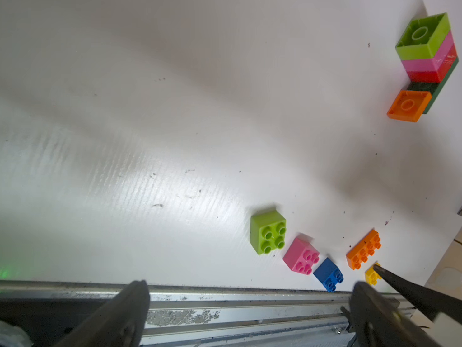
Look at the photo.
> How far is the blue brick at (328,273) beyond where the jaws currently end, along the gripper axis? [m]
0.137 m
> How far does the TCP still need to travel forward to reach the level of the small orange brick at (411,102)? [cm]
18.7 cm
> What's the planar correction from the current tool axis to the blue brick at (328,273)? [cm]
right by 11.1 cm, down by 15.8 cm
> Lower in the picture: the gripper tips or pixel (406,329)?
pixel (406,329)
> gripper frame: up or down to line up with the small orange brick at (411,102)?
up
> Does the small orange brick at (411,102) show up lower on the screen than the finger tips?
no
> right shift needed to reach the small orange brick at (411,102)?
yes
